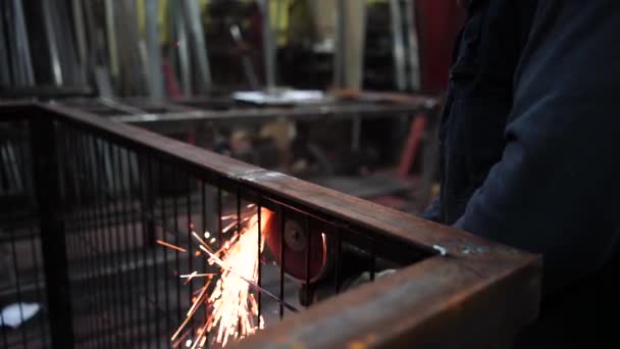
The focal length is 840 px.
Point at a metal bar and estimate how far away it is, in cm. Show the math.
Location: (277, 113)
Edge pixels: (109, 119), (433, 104)
Apparent span = √((433 - 109)² + (119 - 104)²) = 324 px
Physical span ≈ 118.2 cm
Distance from the camera = focal length × physical span / apparent span = 840 × 118.2 / 324 = 306.4 cm
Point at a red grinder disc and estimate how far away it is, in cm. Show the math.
Location: (297, 246)
Edge pixels: (270, 214), (322, 275)
Apparent span = √((322 - 270)² + (275 - 214)²) = 80 px
Physical span ≈ 11.6 cm
Distance from the camera = focal length × physical span / apparent span = 840 × 11.6 / 80 = 121.8 cm
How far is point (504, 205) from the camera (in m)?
1.095
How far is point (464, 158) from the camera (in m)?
1.271
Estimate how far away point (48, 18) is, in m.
3.801
